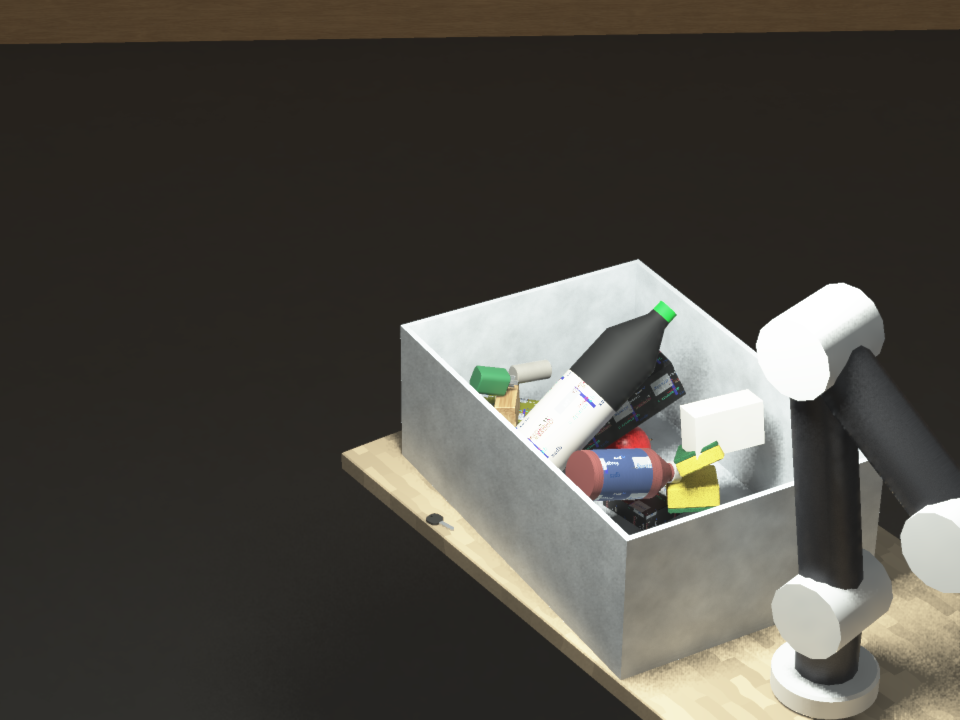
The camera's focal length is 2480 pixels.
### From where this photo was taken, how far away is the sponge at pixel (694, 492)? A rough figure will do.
Its depth is about 3.4 m.

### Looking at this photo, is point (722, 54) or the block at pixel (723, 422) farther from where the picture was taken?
point (722, 54)

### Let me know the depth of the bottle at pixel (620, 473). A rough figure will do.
About 3.3 m.

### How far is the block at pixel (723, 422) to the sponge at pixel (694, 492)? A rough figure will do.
0.1 m

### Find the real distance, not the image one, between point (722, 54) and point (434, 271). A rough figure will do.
That's roughly 1.4 m.

